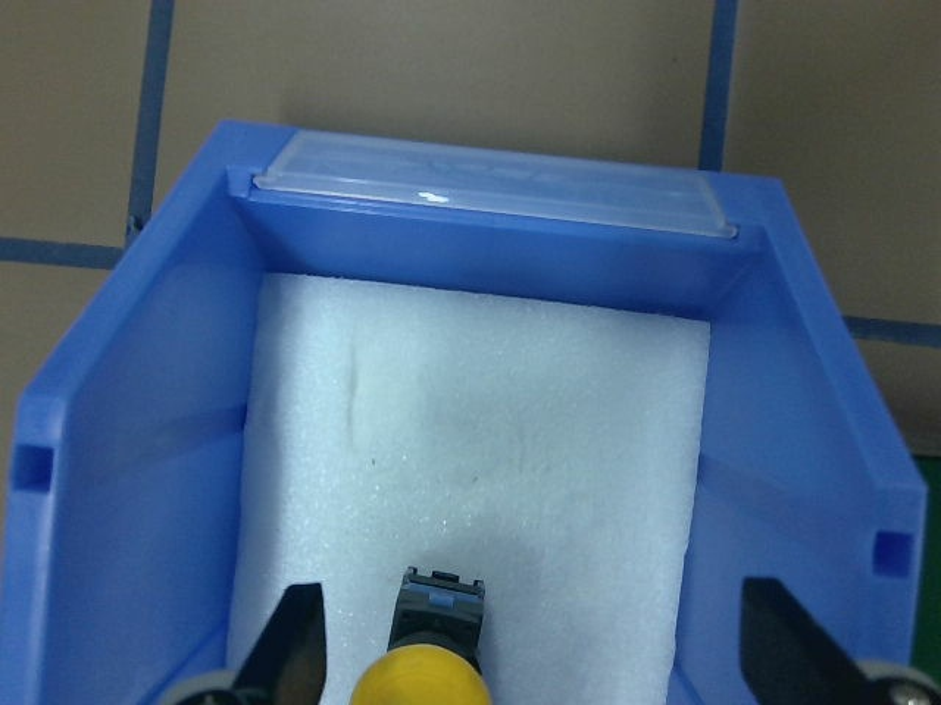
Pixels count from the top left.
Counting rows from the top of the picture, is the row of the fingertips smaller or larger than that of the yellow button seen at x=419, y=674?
smaller
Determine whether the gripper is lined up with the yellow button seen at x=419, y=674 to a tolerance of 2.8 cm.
no
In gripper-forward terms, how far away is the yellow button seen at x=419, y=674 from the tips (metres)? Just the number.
0.016
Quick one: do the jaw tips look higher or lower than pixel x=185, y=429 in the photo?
lower
